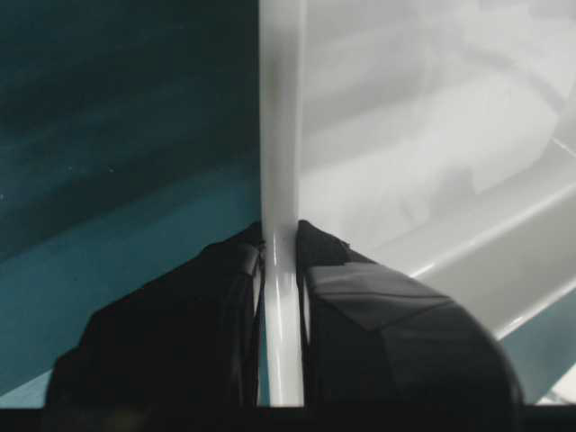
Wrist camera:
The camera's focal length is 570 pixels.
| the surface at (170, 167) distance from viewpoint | 0.161 m |
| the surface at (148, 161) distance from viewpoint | 0.157 m |
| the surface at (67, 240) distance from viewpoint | 0.157 m |
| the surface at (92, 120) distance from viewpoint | 0.144 m |
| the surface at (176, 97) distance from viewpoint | 0.153 m |
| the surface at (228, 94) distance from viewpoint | 0.162 m |
